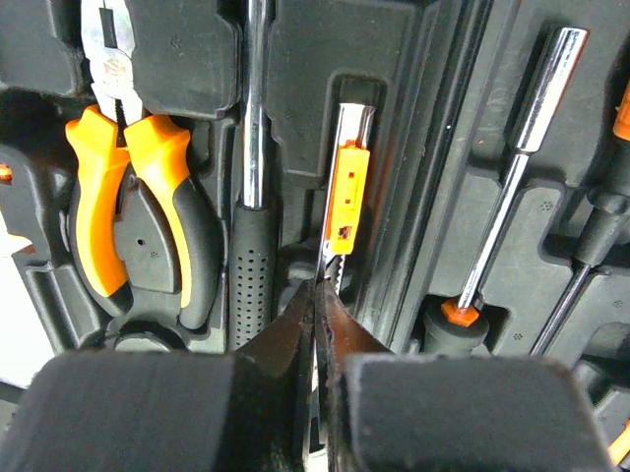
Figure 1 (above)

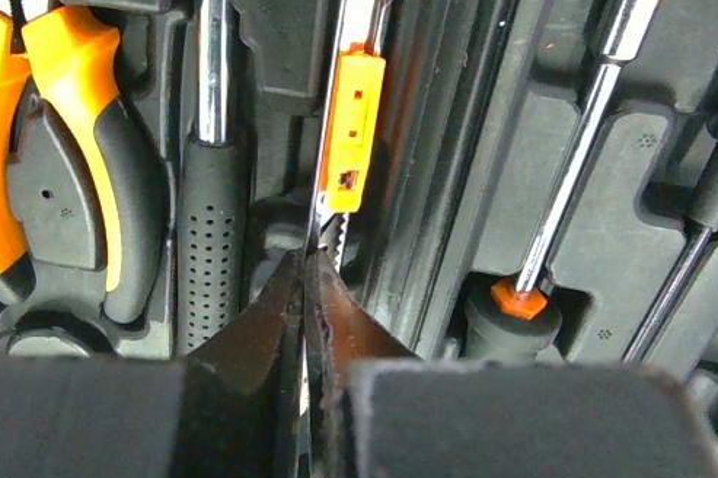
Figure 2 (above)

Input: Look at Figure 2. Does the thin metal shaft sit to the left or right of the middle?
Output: right
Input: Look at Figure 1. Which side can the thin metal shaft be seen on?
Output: right
